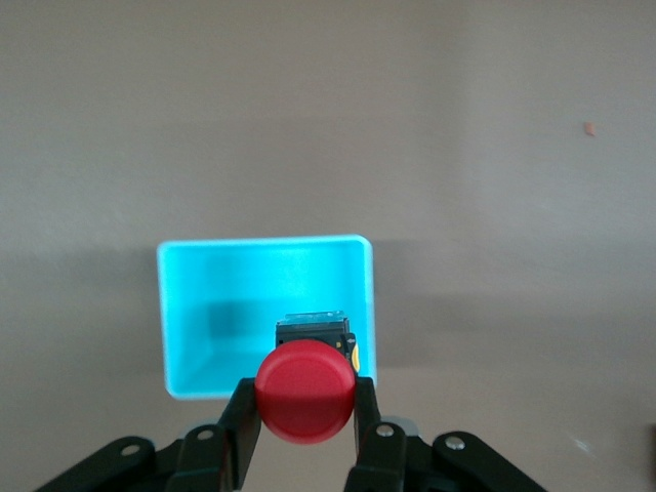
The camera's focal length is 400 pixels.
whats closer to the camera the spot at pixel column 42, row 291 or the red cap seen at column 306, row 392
Of the red cap seen at column 306, row 392 and the spot at pixel column 42, row 291, the one nearer the lens is the red cap seen at column 306, row 392.

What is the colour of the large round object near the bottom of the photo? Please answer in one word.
Red

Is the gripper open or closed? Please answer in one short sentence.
The gripper is partly open, with its fingers on either side of a round object.

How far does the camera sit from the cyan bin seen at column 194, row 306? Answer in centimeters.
In this image, the depth of the cyan bin seen at column 194, row 306 is roughly 32.2 cm.

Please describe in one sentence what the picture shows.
The picture shows a black gripper with a round red object between its fingers, in front of a bright blue rectangular container on a plain greyish surface.

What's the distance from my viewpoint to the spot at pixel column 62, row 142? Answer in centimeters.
The distance from the camera to the spot at pixel column 62, row 142 is 33.9 cm.

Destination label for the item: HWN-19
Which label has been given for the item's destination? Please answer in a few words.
Label HWN-19

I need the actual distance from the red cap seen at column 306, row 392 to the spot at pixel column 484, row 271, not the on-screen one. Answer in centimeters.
The 3D distance between the red cap seen at column 306, row 392 and the spot at pixel column 484, row 271 comes to 24.3 cm.

